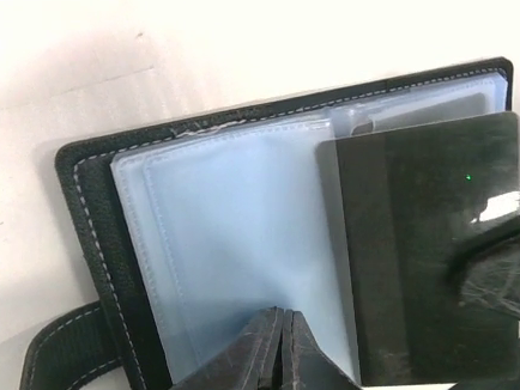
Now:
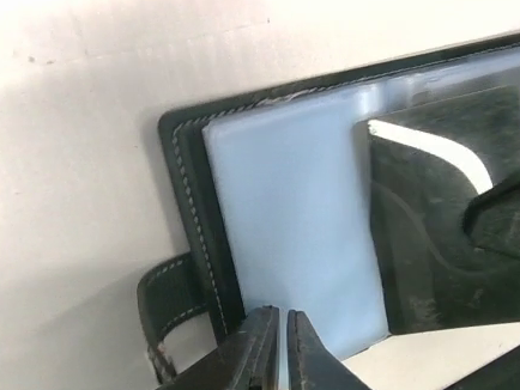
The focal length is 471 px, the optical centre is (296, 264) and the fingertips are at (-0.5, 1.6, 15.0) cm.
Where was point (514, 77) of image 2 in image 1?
[460, 108]
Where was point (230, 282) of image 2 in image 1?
[148, 334]
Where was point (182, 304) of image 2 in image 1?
[92, 359]
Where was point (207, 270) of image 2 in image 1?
[120, 321]
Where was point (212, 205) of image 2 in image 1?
[125, 248]
